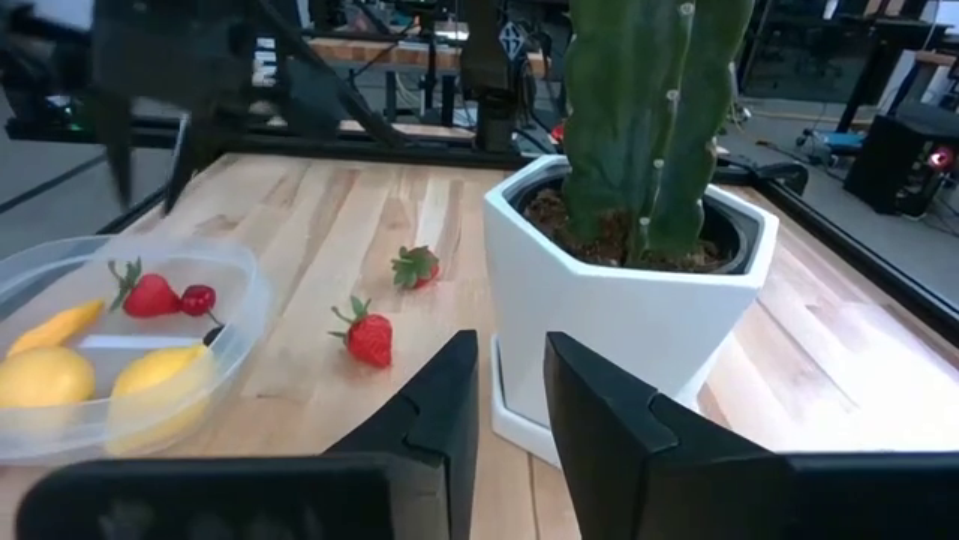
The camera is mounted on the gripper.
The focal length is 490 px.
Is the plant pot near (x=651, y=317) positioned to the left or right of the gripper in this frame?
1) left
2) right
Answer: 2)
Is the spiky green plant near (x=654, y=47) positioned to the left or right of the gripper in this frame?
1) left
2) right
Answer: 2)
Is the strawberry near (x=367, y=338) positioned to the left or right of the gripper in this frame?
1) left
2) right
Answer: 1)
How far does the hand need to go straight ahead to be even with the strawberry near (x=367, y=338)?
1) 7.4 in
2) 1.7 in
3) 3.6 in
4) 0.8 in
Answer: 1)
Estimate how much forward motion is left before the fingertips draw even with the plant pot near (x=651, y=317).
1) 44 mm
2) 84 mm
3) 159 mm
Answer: 2)
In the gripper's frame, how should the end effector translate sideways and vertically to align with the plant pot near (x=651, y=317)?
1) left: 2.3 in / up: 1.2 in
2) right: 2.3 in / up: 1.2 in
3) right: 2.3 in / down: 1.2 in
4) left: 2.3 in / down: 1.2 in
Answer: 3)
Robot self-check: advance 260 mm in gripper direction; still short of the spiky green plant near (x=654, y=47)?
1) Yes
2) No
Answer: 2)
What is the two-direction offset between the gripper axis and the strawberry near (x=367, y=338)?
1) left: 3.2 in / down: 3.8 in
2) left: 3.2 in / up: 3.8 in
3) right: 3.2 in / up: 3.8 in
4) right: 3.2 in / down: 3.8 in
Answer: 1)
